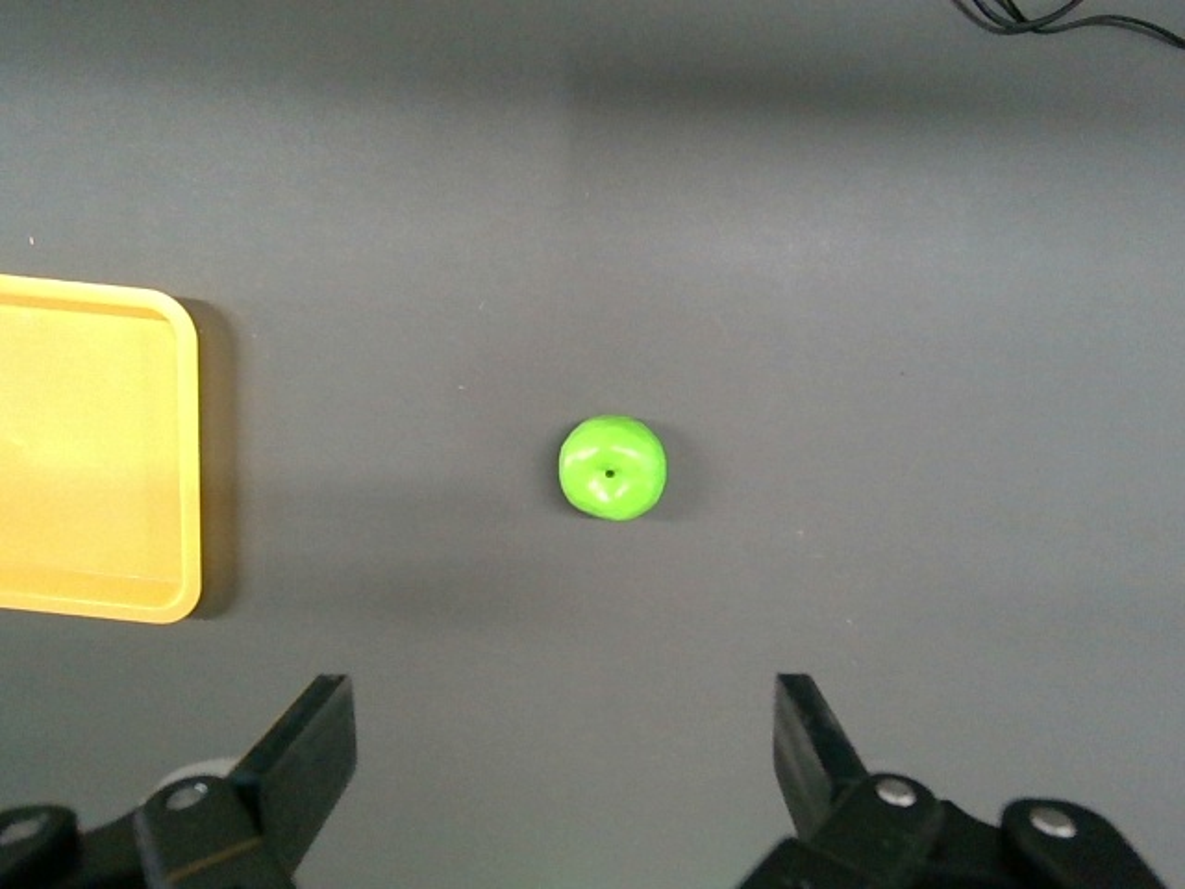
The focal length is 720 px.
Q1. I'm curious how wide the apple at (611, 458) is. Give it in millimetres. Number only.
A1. 73

